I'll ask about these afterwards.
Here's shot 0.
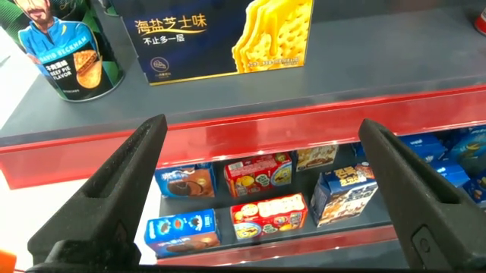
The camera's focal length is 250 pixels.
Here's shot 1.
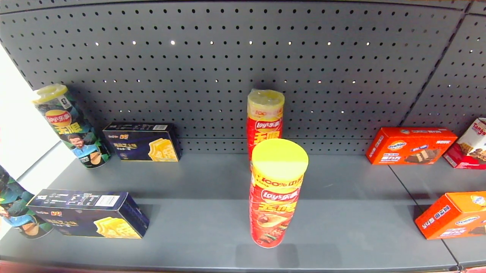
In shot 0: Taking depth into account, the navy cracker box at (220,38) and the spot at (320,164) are 41 centimeters apart.
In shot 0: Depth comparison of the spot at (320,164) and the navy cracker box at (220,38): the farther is the spot at (320,164).
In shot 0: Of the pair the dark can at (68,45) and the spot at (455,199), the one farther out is the dark can at (68,45).
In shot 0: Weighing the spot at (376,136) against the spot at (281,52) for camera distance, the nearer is the spot at (376,136).
